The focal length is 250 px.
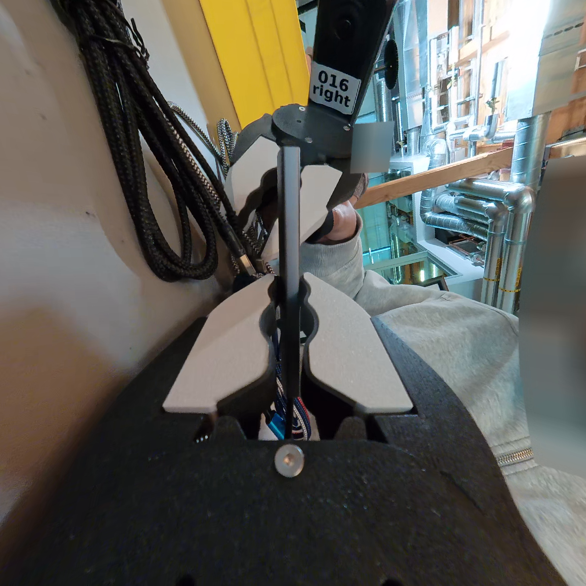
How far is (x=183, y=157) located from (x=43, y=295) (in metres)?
0.081

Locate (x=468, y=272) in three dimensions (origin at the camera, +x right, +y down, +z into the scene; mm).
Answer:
(2233, -261, 3121)

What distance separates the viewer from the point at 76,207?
0.259ft

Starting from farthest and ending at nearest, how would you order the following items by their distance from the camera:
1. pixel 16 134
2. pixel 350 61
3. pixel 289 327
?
pixel 350 61 → pixel 289 327 → pixel 16 134

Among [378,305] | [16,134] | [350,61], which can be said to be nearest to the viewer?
[16,134]

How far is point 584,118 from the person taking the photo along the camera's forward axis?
2.340m

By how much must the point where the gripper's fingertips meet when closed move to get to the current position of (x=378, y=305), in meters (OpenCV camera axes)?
(0.152, 0.032, 0.287)

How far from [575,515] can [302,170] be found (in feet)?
1.196

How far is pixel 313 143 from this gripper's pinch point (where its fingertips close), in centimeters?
11.3

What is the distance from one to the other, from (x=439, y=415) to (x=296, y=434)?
0.157m

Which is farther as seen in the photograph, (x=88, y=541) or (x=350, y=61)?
(x=350, y=61)

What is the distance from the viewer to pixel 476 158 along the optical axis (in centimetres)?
257.9

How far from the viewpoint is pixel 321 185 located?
17.2 centimetres

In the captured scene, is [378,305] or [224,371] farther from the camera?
[378,305]

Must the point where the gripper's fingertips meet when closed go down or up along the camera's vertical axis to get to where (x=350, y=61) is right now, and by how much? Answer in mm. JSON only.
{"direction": "up", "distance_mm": 149}

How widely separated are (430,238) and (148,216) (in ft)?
16.399

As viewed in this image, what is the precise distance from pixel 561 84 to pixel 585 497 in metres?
2.990

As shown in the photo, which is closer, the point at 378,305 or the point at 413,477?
the point at 413,477

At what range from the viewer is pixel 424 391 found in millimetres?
67

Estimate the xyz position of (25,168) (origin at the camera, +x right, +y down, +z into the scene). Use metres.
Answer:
(-0.073, -0.034, 0.067)

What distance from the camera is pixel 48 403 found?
2.38 inches

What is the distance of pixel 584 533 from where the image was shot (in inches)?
7.85

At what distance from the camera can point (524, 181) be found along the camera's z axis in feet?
7.387

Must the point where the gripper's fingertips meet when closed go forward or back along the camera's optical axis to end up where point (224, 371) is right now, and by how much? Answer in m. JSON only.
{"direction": "back", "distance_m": 0.071}

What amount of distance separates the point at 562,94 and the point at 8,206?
3.197m

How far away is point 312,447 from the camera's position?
5.2 centimetres

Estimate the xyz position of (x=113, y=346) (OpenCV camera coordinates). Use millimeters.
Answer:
(-59, 18, 81)
